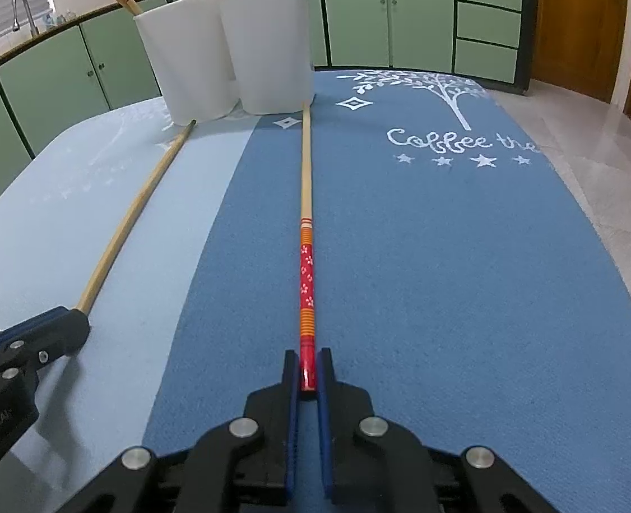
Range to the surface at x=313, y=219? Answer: ~17.9 cm
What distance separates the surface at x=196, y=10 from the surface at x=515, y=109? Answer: ~176.7 cm
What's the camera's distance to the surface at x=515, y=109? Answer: ~144.2 cm
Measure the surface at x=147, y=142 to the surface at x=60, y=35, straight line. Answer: ~146.6 cm
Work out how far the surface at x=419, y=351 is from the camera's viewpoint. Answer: ~12.2 cm
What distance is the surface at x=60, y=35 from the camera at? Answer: ~95.5 cm
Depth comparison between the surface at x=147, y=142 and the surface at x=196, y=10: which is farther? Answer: the surface at x=147, y=142
